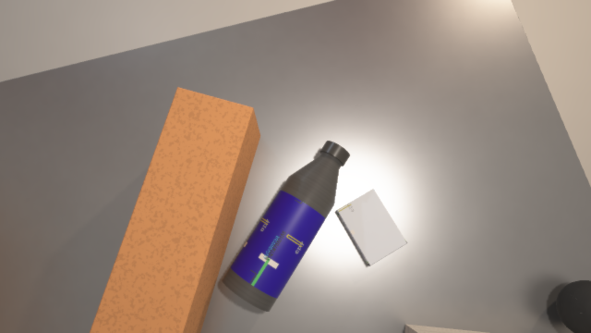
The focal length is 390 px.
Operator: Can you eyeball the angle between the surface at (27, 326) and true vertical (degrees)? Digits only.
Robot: 90
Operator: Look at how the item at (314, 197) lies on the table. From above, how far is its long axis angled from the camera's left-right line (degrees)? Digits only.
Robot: 58
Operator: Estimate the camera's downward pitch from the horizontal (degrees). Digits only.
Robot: 79
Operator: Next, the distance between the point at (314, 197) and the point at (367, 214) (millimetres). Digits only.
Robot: 75
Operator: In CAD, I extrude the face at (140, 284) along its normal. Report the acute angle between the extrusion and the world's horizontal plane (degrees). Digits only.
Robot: 90
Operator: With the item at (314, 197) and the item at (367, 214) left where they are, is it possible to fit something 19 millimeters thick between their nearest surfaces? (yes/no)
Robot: No.
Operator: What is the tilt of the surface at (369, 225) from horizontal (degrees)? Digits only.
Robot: 0
